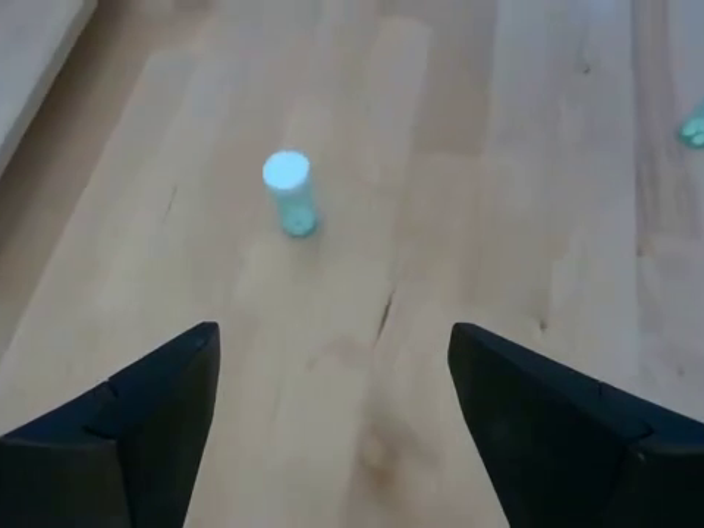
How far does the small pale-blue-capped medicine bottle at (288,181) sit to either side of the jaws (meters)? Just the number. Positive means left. 0.012
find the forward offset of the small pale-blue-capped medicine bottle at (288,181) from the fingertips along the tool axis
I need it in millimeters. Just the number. 169
